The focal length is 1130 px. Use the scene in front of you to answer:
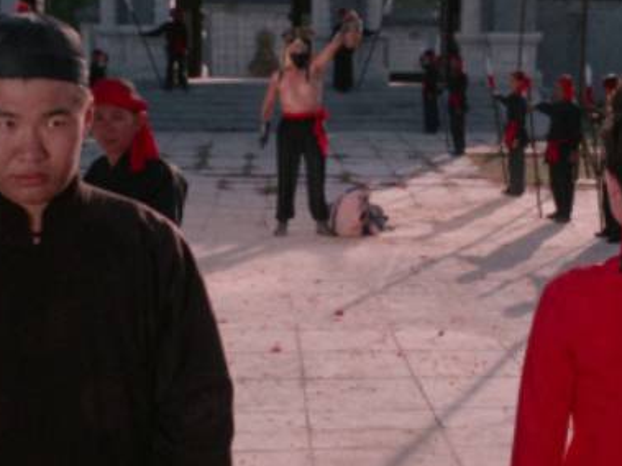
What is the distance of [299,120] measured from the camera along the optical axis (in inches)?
390

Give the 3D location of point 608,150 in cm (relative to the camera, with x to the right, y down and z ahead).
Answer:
(56, -16, 212)

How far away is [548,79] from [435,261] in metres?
21.6

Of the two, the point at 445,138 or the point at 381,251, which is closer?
the point at 381,251

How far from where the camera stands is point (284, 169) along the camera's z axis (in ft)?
32.6

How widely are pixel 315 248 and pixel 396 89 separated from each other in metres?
15.0

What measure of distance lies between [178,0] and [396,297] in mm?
19835

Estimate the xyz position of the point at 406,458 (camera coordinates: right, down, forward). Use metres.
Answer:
(0.39, 0.92, 4.60)

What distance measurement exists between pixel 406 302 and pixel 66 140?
18.8 feet

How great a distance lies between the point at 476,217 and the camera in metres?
11.5

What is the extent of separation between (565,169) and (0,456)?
947cm

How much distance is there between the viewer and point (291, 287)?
26.2 feet

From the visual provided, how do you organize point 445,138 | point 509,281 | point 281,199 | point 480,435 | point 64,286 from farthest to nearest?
1. point 445,138
2. point 281,199
3. point 509,281
4. point 480,435
5. point 64,286

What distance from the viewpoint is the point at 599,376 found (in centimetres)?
212

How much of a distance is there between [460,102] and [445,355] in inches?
441

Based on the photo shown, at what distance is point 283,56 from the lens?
9.72 m

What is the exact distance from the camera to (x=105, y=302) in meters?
1.94

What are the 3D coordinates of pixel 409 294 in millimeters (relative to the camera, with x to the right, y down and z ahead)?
(682, 426, 7806)

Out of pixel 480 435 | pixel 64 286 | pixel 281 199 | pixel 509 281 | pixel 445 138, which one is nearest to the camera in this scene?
pixel 64 286

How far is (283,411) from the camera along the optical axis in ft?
17.2

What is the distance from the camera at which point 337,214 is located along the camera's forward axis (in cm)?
1003

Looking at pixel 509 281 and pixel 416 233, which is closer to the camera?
pixel 509 281

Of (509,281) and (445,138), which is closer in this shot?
(509,281)
